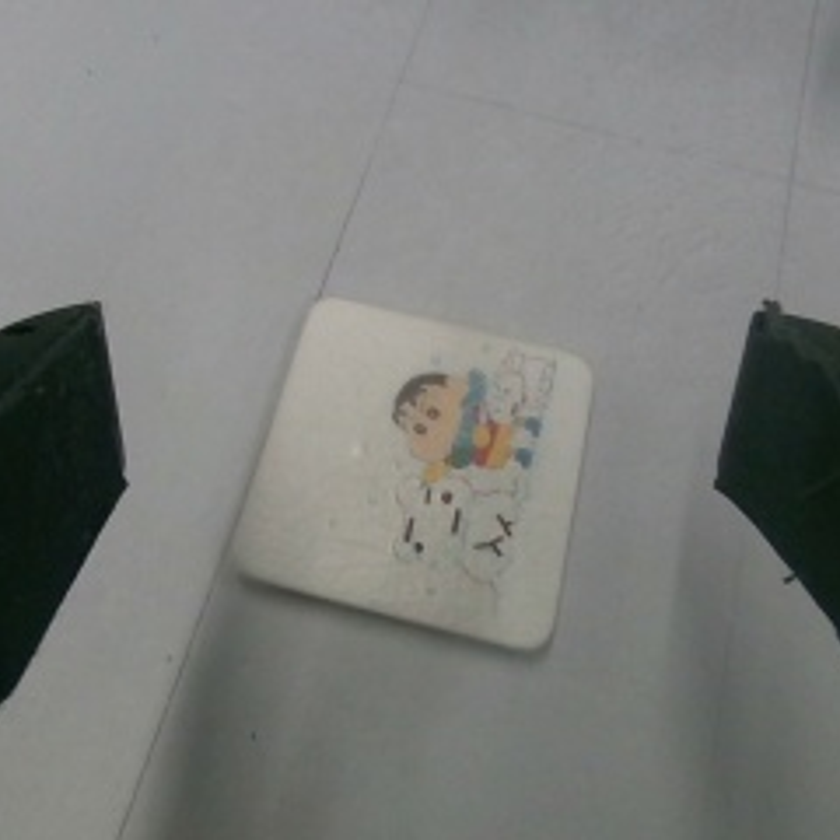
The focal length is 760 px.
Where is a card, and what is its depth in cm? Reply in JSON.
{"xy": [404, 523], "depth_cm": 14.0}
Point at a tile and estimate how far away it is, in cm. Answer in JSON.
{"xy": [677, 75], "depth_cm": 18.1}
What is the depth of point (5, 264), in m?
0.159
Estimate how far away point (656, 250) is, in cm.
16.3
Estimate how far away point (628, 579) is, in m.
0.139
